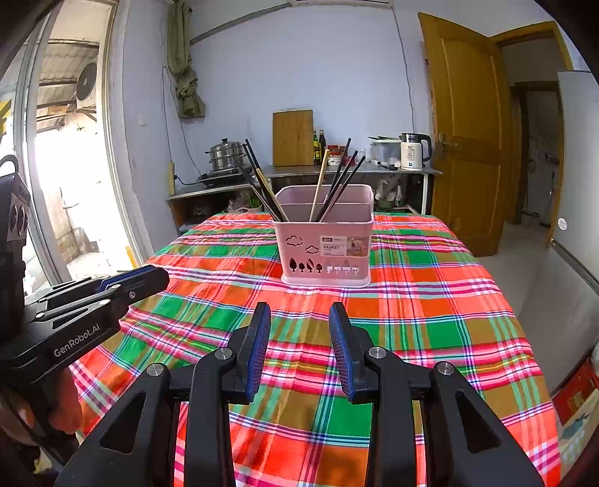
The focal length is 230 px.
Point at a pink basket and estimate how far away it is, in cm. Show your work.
Pixel: (329, 252)
Edges: (276, 236), (370, 236)
Span in the image = 370 − 276 = 94 px
True span ≈ 13.9 cm
Distance = focal length × true span / span in the image = 230 × 13.9 / 94 = 34.0 cm
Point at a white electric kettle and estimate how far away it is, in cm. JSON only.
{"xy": [412, 159], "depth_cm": 121.1}
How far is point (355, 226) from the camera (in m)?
0.31
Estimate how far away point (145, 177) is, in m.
1.18
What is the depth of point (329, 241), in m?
0.33
